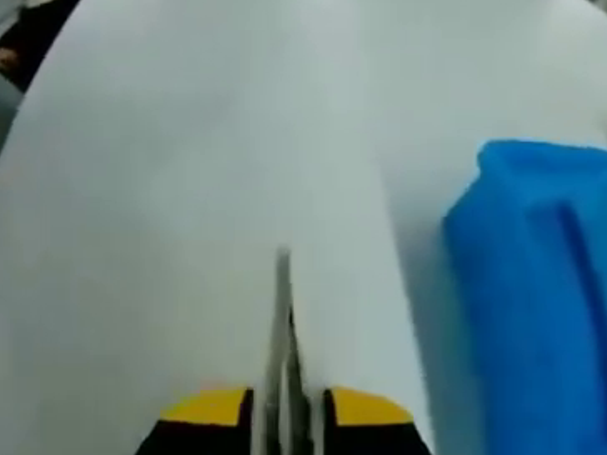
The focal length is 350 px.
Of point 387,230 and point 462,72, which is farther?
point 462,72

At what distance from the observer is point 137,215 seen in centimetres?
14.7

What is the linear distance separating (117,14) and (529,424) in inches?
13.92

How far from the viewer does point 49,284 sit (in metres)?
0.127

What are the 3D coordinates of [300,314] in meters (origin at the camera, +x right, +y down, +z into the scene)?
(-0.001, 0.035, 0.139)

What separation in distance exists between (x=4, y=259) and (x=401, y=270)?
19.1cm

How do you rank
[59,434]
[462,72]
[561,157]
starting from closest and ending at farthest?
1. [59,434]
2. [561,157]
3. [462,72]

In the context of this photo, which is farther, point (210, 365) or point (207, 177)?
point (207, 177)

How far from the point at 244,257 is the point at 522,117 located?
0.222 m

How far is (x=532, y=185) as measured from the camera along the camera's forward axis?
5.97 inches

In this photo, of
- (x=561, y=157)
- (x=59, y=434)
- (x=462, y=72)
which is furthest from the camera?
(x=462, y=72)

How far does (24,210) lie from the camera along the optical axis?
0.138 meters

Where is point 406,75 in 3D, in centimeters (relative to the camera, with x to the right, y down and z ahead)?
(6.9, -10.0, 21.2)

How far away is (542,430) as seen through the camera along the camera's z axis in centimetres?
8.9

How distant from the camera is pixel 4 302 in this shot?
11.8 centimetres

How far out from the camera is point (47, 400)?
0.348 feet

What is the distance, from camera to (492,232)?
0.123 meters

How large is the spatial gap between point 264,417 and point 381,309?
0.065 m

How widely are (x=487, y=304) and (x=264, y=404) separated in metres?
0.097

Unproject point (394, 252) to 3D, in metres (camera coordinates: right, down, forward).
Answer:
(0.041, 0.012, 0.157)

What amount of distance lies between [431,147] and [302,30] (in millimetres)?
121

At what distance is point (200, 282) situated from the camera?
0.139 meters
